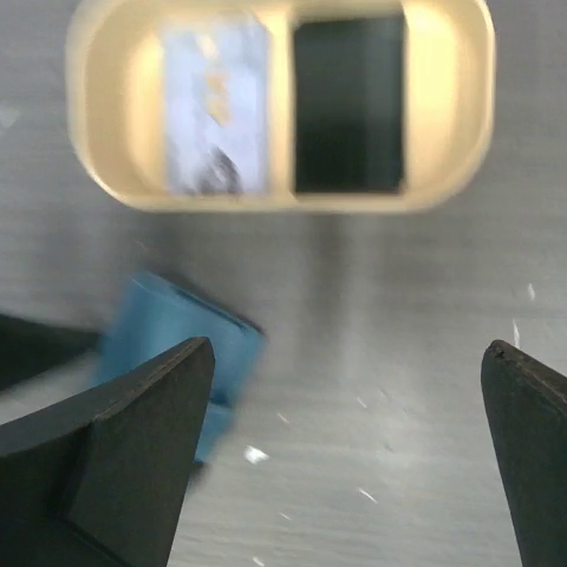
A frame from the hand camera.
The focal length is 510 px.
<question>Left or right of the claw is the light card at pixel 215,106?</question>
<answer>The light card at pixel 215,106? left.</answer>
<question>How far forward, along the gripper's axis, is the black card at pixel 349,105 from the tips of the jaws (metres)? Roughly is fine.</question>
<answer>0.15 metres ahead.</answer>
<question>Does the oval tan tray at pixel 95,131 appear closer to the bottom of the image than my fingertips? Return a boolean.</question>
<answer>False.</answer>
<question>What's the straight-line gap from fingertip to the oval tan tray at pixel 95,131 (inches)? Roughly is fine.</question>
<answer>Close to 7 inches.</answer>
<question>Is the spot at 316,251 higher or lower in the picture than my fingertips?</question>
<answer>The spot at 316,251 is higher in the picture.</answer>
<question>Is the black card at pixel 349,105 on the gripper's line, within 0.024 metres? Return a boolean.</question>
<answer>True</answer>
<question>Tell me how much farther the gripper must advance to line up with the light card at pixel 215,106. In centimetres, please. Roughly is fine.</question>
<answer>16 centimetres along the approach axis.</answer>
